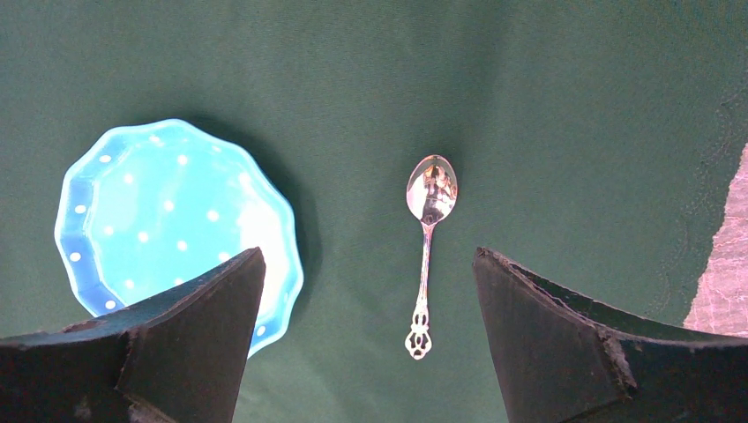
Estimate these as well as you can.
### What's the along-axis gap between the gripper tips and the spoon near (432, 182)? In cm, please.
approximately 9.0 centimeters

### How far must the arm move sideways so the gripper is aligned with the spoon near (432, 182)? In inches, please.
1.6 inches to the right

